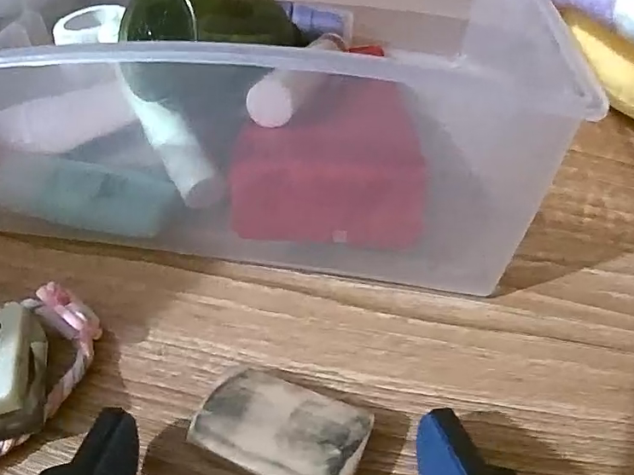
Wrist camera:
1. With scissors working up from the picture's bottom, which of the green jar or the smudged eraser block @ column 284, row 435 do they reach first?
the smudged eraser block
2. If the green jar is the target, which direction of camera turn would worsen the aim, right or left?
right
